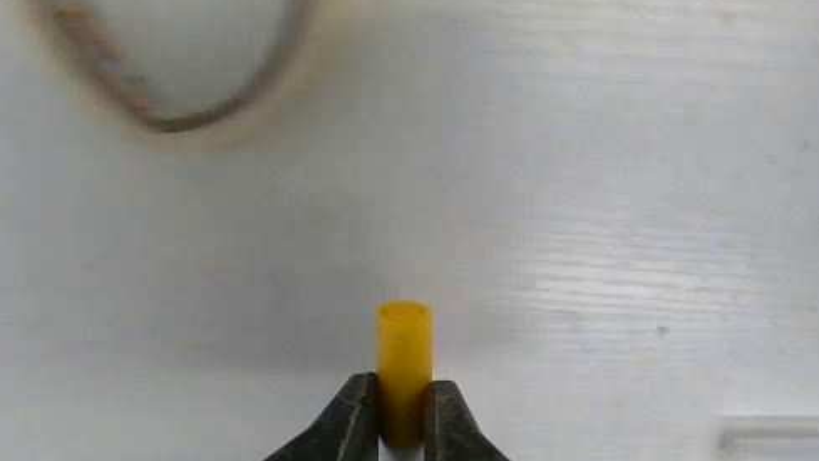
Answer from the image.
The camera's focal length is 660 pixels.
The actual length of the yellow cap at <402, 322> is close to 0.031m.
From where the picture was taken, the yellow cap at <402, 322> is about 0.133m away.
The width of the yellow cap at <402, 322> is 0.011m.
